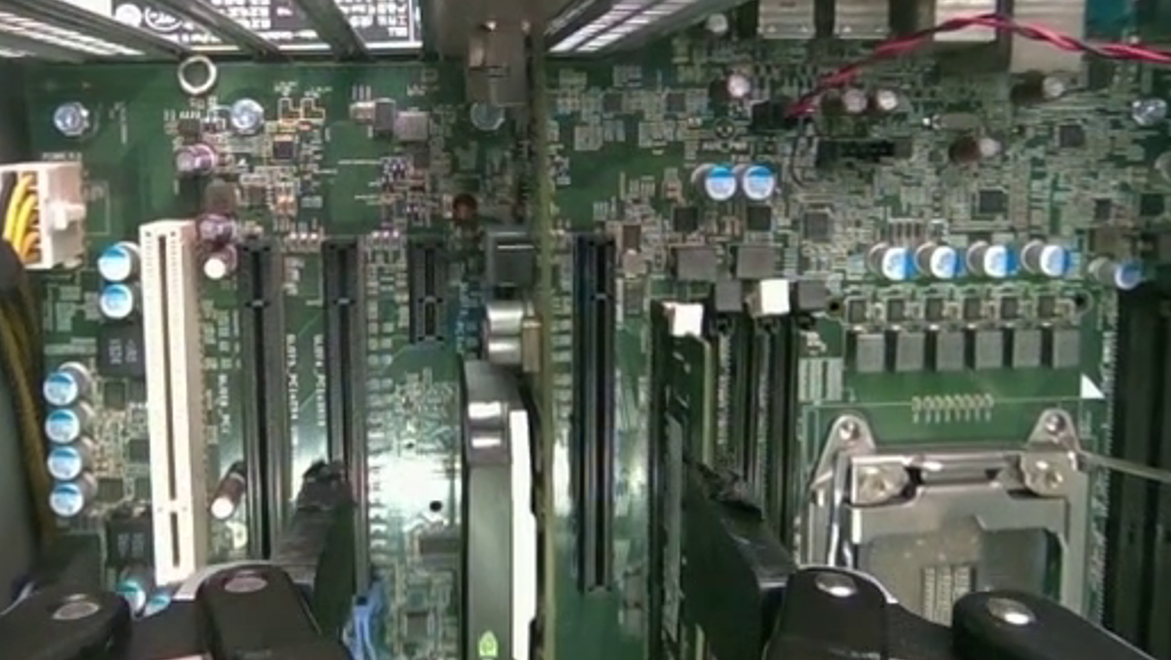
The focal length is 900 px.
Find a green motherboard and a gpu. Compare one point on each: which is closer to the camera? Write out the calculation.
Green motherboard: pixel (935, 185), depth ≈ 22.7 cm
Gpu: pixel (499, 574), depth ≈ 15.2 cm
Depths: 15.2 < 22.7
Closer to the camera: gpu
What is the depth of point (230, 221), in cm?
21.5
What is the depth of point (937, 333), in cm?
22.5
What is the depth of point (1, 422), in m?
0.21
